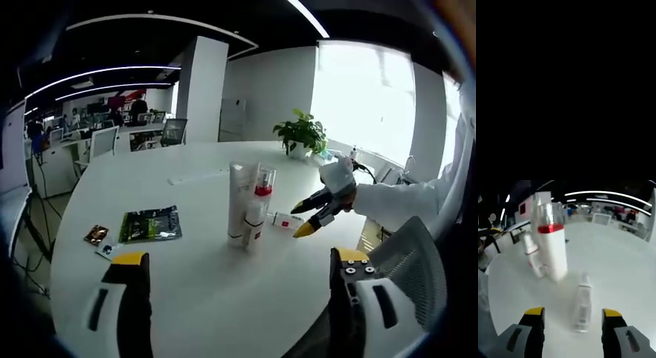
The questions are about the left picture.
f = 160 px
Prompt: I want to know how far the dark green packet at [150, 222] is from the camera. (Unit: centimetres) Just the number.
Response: 33.3

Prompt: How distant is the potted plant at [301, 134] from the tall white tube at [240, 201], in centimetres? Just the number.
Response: 89.3

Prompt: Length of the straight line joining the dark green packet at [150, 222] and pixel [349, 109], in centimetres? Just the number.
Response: 265.5

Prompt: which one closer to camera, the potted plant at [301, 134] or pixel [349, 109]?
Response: potted plant at [301, 134]

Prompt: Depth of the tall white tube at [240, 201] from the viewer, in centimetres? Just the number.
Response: 26.7

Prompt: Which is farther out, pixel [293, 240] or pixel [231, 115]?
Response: pixel [231, 115]

